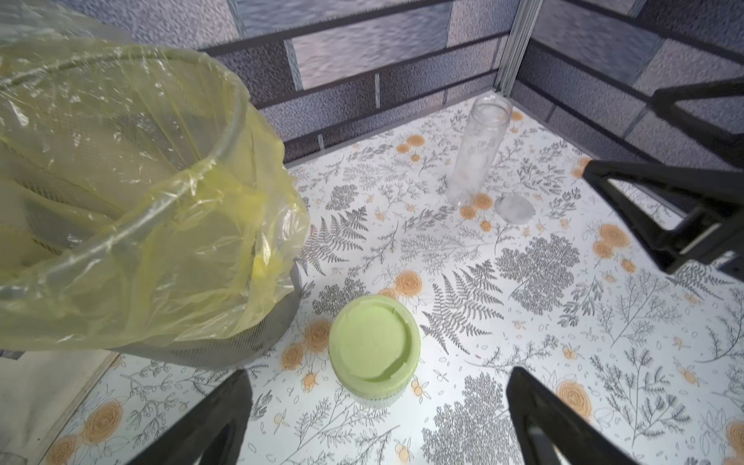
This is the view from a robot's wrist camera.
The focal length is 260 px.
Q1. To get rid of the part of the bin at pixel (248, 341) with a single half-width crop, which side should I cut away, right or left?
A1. left

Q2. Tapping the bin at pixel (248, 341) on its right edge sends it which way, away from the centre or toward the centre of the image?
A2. away from the centre

